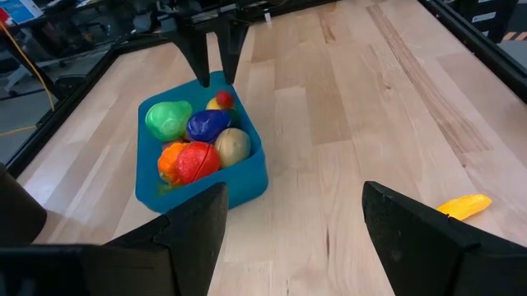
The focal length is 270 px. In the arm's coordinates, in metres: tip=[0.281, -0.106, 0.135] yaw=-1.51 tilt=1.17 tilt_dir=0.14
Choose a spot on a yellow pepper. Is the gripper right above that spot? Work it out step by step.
Yellow pepper: pixel (459, 208)
Where the gripper would land: below the image
Gap right in the image ≈ 0.125 m
Gap up in the image ≈ 0.056 m
Image right, in the arm's axes = (cos(yaw), sin(yaw)) = (cos(-1.51), sin(-1.51)) = (0.061, -0.998)
Image up, in the arm's axes = (-sin(yaw), cos(yaw)) = (0.998, 0.061)
Move = gap right × image right + gap up × image up = 0.125 × (0.061, -0.998) + 0.056 × (0.998, 0.061) = (0.064, -0.121) m
Target = tip + move = (0.281, -0.106) + (0.064, -0.121) = (0.345, -0.227) m
Distance to move = √(0.064² + (-0.121)²) = 0.137 m
Lined up (within 0.02 m)? 0.137 ≥ 0.02, so no
